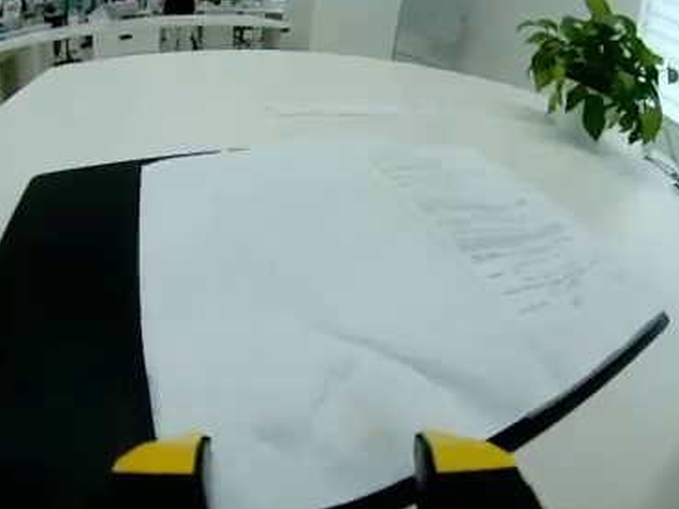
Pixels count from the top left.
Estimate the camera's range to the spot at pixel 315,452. 132 millimeters
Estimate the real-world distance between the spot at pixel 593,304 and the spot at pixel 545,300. 46 millimeters
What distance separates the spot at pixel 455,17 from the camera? 2702 millimeters
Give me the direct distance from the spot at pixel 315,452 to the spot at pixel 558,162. 578 millimeters
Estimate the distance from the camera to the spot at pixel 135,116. 402 millimeters
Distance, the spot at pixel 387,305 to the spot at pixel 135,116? 391 millimeters
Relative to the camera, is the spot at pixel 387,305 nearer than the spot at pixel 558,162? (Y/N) Y
